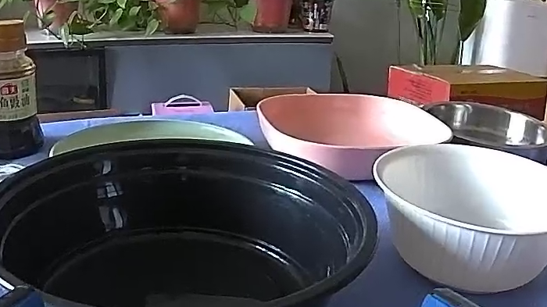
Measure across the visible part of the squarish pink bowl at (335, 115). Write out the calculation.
Real size ≈ 12.4 cm
Edges: (265, 137), (451, 137)
Size in pixels = 451 − 265 = 186 px
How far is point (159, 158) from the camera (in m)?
0.28
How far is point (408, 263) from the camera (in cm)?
25.9
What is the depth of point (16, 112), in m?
0.39
